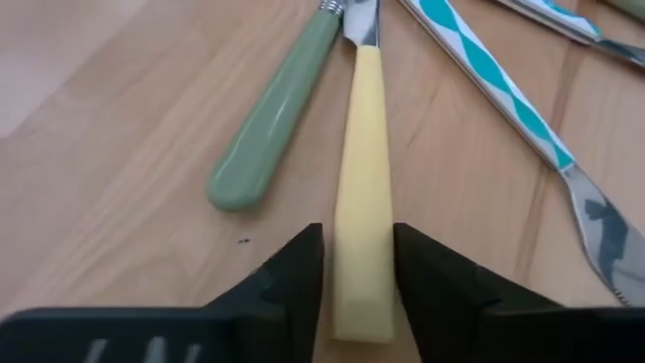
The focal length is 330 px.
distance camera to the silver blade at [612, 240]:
12 centimeters
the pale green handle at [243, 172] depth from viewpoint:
11 centimeters
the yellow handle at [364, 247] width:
2 centimeters
